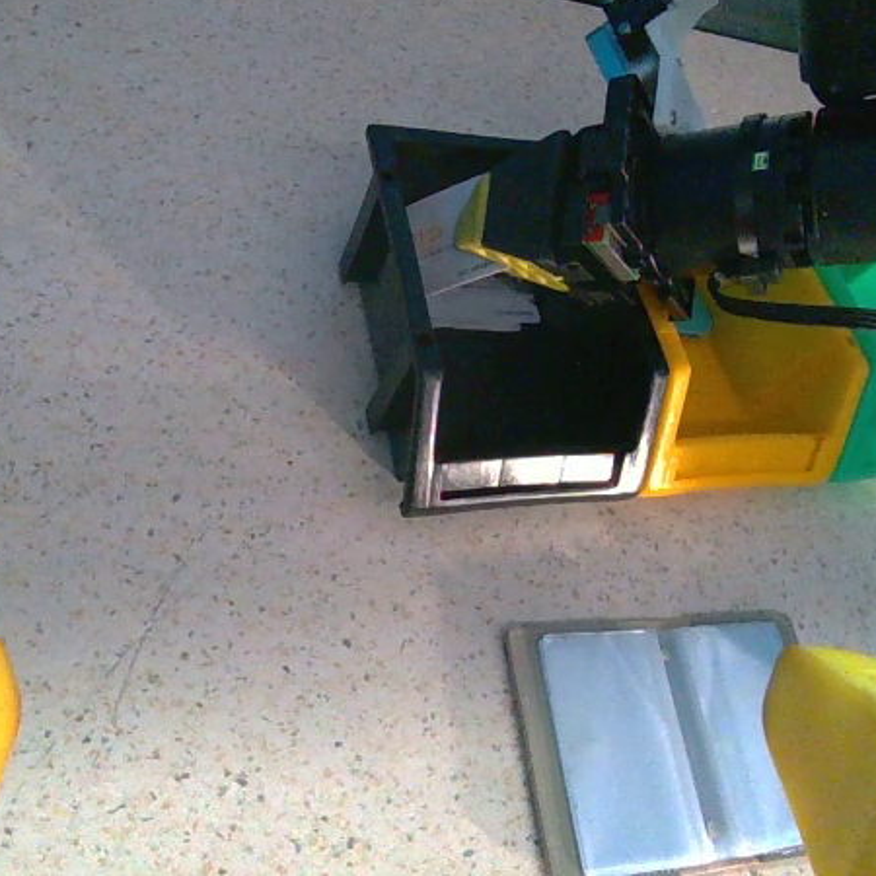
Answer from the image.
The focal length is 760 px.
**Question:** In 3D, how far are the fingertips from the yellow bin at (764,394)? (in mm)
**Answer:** 404

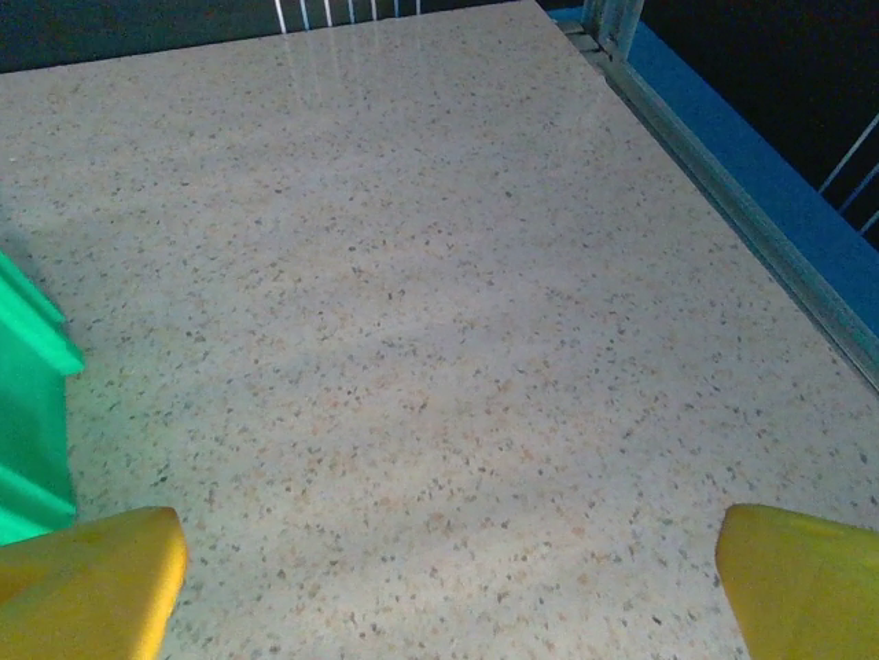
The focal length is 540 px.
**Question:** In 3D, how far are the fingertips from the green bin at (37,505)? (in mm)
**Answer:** 151

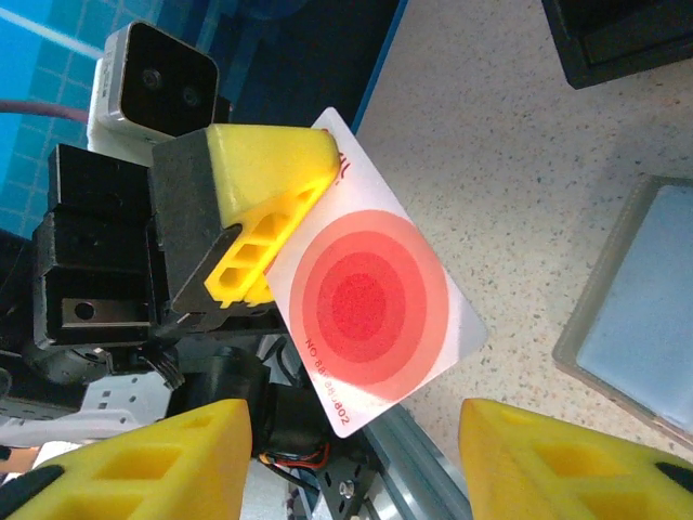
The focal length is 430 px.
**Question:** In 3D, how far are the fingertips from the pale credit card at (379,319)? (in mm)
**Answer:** 29

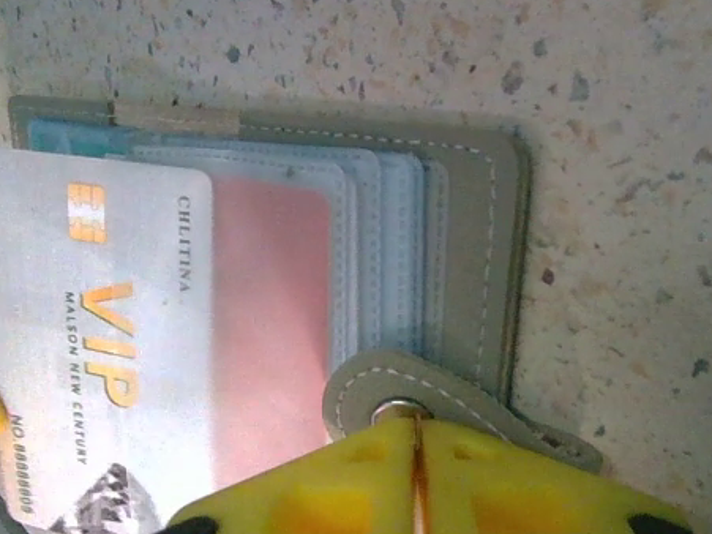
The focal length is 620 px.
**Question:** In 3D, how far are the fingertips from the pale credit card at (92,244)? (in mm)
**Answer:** 73

